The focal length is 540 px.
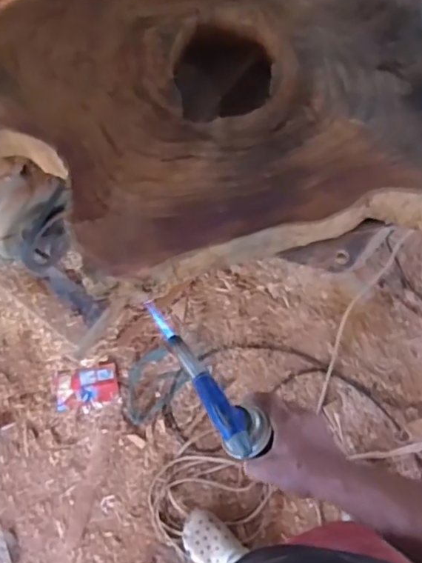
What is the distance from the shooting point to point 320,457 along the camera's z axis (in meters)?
0.55

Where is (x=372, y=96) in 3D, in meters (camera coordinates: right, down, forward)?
(0.217, -0.248, 0.740)

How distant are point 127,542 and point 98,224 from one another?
975 mm

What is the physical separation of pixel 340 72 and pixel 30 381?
1128 mm

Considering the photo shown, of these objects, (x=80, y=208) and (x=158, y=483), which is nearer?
(x=80, y=208)

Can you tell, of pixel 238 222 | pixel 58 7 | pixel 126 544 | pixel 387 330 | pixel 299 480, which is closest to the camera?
pixel 299 480

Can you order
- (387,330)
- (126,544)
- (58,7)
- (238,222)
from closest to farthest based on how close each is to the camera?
(238,222) → (58,7) → (126,544) → (387,330)

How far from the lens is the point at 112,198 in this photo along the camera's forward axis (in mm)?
701

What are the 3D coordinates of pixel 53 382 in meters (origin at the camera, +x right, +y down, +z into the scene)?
(-0.429, 0.276, 1.455)

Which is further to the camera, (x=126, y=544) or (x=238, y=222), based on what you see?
(x=126, y=544)

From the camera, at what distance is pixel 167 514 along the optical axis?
1.35m

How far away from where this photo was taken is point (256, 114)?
732 millimetres

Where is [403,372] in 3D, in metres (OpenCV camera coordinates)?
(0.533, 0.251, 1.472)

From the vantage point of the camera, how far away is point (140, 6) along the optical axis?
0.77 meters

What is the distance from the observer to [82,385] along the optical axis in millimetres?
1440

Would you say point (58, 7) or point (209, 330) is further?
point (209, 330)

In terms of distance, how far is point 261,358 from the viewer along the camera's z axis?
58.31 inches

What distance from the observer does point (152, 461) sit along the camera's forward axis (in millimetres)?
1390

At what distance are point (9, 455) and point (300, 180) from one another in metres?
1.12

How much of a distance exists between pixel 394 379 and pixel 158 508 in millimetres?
721

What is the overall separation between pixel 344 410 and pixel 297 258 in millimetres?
799

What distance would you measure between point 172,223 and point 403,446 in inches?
41.60

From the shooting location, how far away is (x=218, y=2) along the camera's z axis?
789mm
